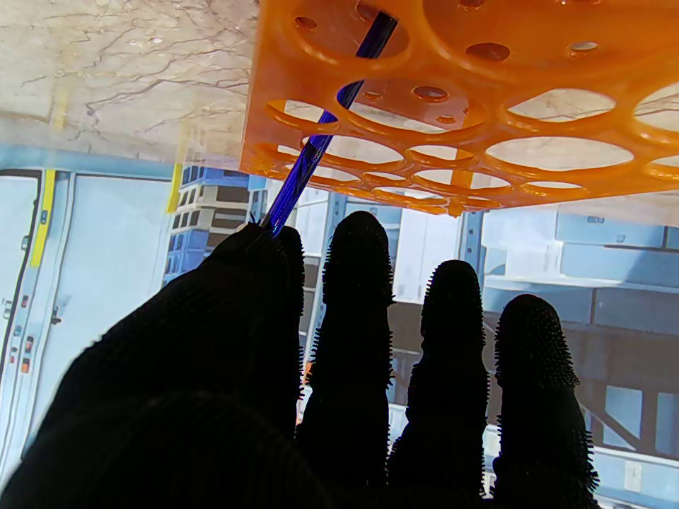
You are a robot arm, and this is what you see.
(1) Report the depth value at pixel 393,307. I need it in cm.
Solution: 40.1cm
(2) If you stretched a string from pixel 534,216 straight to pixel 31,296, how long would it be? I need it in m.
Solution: 0.643m
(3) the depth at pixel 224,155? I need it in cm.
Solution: 38.6cm
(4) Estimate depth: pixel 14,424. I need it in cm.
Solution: 50.5cm
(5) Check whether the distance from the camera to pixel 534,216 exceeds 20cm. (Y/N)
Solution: Y
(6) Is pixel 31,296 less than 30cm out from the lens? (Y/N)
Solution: N
